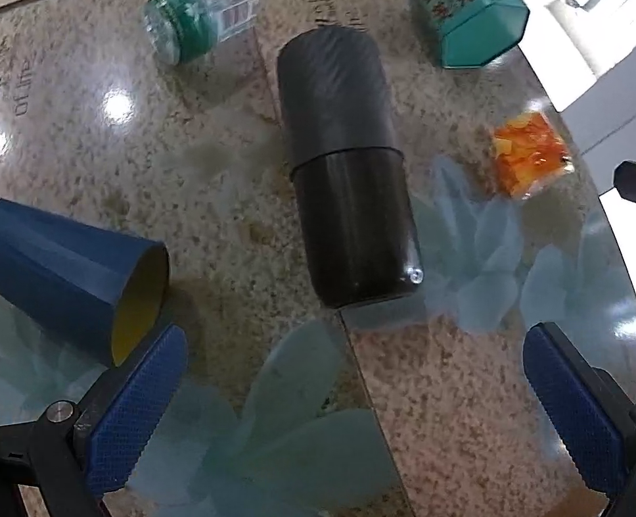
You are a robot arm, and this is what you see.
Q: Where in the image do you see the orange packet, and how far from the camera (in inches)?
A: (531, 154), 10.9 inches
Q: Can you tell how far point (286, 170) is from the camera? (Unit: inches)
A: 11.1 inches
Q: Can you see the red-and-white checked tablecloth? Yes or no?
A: no
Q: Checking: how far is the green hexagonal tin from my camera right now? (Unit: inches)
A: 10.8 inches
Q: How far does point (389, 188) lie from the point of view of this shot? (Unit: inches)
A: 8.7 inches
